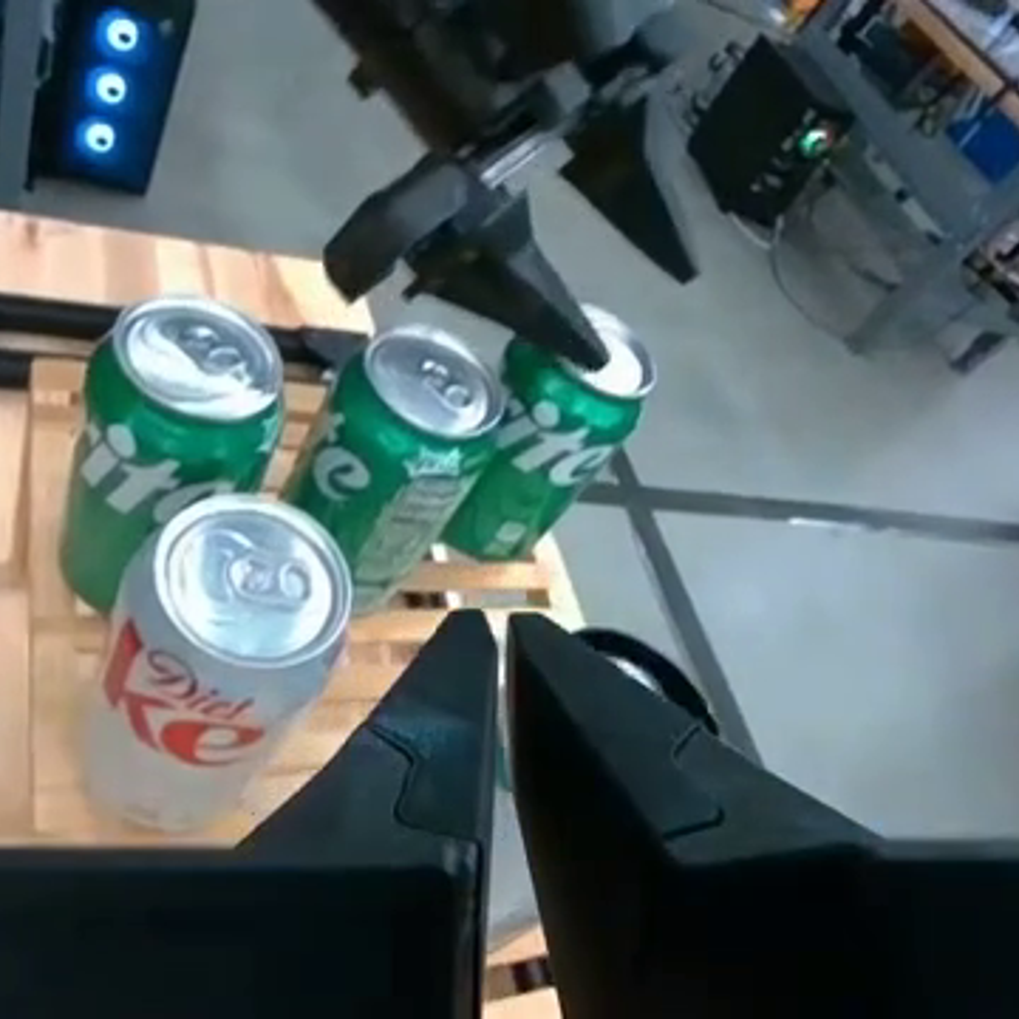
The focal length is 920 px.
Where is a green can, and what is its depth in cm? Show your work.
Location: (188, 369)
Edges: (78, 442), (265, 471)
Size in pixels = sqrt((265 - 78)^2 + (471 - 442)^2) = 189 px
Actual size ≈ 5.9 cm
Depth = focal length * actual size / size in pixels = 920 * 5.9 / 189 = 28.7 cm
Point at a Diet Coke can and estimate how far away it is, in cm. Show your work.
Location: (239, 593)
Edges: (111, 630), (315, 698)
Size in pixels = sqrt((315 - 111)^2 + (698 - 630)^2) = 215 px
Actual size ≈ 5.7 cm
Depth = focal length * actual size / size in pixels = 920 * 5.7 / 215 = 24.4 cm
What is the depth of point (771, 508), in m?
2.345
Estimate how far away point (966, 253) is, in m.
2.965
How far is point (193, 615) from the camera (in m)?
0.234
